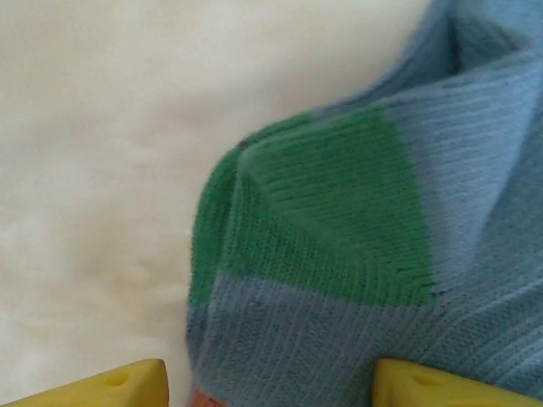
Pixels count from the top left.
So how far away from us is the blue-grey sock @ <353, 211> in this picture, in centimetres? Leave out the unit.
7.9
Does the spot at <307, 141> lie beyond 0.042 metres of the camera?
Yes
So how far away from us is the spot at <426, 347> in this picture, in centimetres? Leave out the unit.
8.0
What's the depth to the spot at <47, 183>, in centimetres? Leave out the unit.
12.0
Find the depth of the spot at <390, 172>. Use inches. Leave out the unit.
3.0
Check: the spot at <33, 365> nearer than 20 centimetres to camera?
Yes
